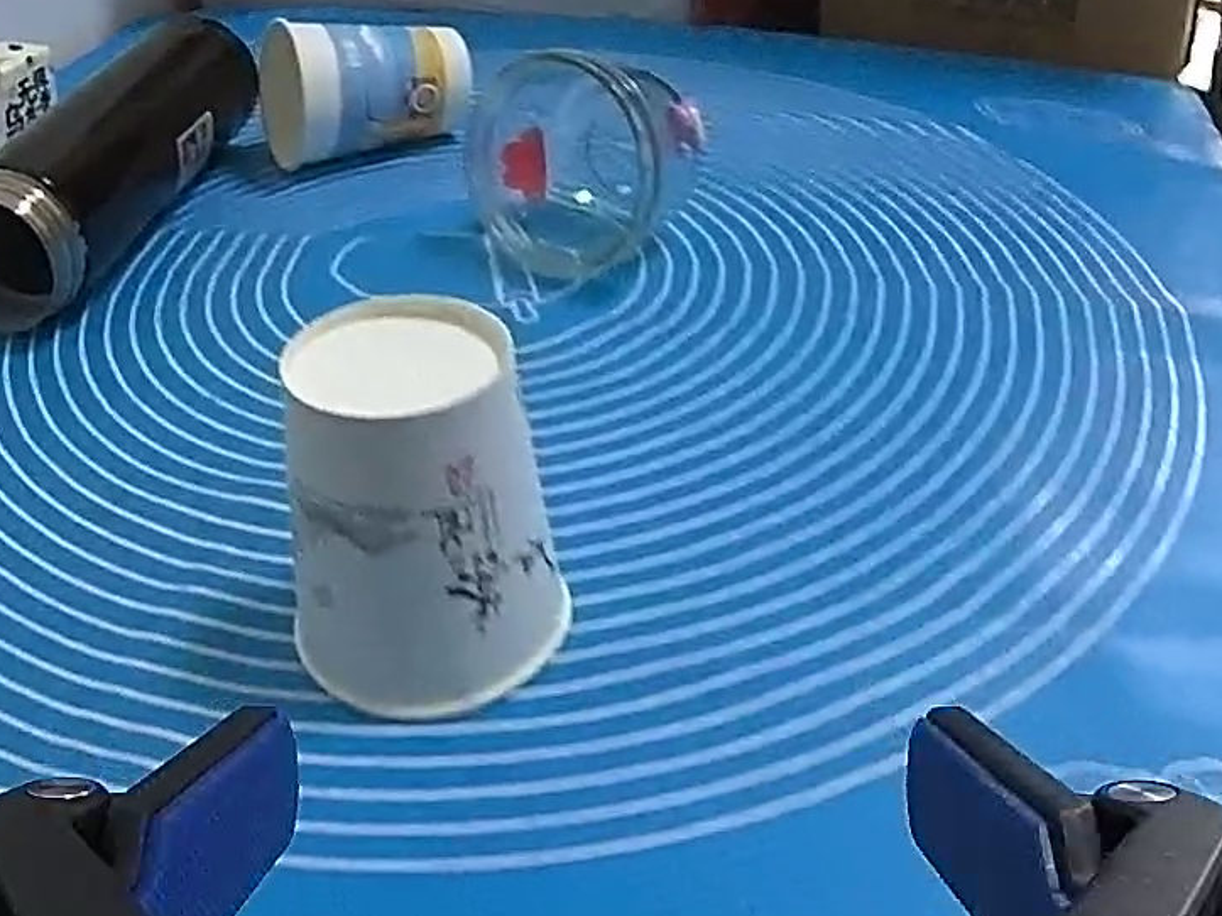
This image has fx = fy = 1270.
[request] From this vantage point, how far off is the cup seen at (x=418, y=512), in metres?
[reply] 0.265 m.
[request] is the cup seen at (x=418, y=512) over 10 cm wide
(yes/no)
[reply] No.
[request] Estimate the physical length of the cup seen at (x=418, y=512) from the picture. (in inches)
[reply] 3.9 in.
